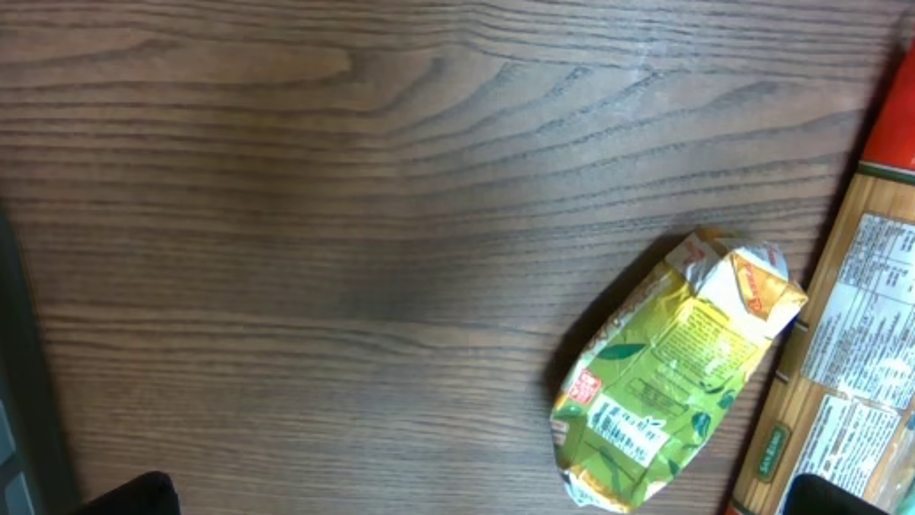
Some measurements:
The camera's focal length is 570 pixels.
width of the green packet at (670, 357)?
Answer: 6.5 centimeters.
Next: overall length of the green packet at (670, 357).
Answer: 13.6 centimeters.
